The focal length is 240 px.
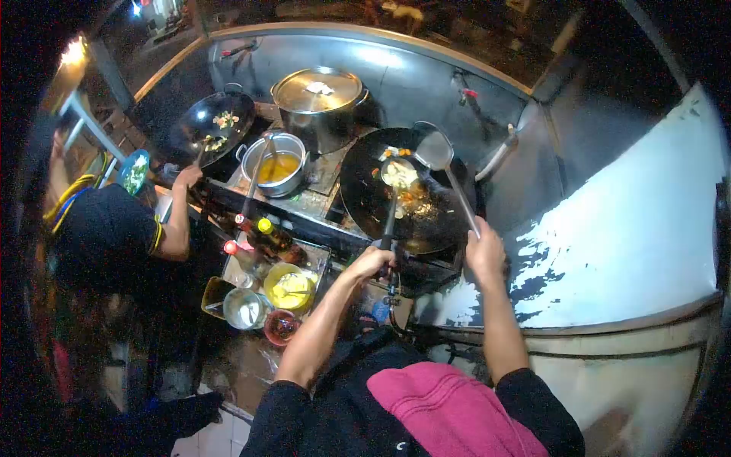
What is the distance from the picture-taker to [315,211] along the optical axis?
0.772m

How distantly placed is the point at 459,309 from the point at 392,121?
0.795 m

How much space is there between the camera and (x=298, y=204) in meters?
0.778

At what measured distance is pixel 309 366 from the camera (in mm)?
349

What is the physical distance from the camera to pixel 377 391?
0.920 feet

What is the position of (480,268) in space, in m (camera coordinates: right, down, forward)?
(0.204, 0.060, 0.414)

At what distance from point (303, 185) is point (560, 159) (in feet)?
2.860

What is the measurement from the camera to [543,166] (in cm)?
60.0

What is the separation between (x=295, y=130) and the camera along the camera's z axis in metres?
0.774

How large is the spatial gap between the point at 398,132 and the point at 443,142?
0.310m

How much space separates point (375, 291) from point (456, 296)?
0.734 m

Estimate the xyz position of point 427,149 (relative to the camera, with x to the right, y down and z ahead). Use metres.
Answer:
(0.169, -0.282, 0.705)

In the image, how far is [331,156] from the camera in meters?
0.869

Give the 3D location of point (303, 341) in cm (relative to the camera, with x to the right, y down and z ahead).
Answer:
(-12.1, 17.9, 36.1)

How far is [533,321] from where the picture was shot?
38.0 centimetres

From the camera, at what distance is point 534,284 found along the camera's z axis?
408mm
